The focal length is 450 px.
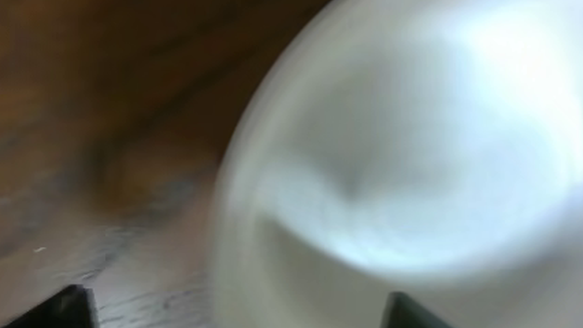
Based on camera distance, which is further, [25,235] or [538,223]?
[538,223]

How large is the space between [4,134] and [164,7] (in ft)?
0.174

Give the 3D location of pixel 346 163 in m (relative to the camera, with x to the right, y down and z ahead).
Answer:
(0.015, 0.000, 0.123)

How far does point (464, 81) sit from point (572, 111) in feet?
0.105

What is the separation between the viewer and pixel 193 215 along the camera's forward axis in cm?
11.9

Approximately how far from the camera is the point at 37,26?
4.05 inches

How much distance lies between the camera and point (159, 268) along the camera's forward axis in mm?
120

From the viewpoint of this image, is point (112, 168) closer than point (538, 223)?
Yes

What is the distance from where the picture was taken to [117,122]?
111 mm

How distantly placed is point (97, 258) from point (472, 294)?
0.356ft

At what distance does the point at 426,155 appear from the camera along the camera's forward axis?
0.126 m

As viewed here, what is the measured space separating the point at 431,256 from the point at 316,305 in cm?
3.6

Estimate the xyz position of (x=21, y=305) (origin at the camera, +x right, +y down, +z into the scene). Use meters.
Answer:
(-0.076, 0.040, 0.116)

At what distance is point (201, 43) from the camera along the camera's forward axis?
0.111 m

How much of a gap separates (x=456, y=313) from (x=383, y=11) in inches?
3.52

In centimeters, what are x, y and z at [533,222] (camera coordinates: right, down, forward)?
(6.8, 1.7, 13.6)

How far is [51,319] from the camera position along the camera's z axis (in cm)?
7.1

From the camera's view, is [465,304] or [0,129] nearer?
[0,129]

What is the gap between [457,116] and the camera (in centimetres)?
12.6

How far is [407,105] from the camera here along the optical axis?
0.403 feet

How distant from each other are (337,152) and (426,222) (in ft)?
0.108
